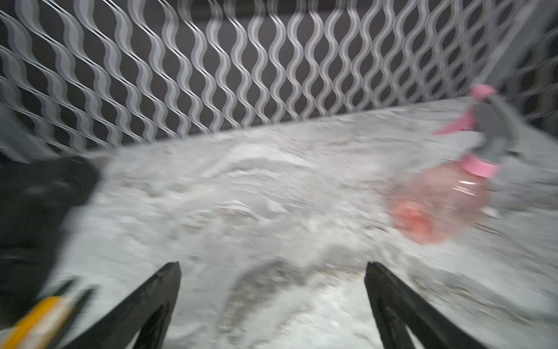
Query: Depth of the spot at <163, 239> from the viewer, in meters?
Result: 0.311 meters
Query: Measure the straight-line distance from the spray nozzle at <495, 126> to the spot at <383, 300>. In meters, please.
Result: 0.237 meters
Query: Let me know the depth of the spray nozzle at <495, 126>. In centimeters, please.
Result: 20.3 centimeters
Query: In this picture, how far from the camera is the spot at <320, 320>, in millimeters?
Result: 236 millimeters
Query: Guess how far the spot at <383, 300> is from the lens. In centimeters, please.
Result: 8.3 centimeters
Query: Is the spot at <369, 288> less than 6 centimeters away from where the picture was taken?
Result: no
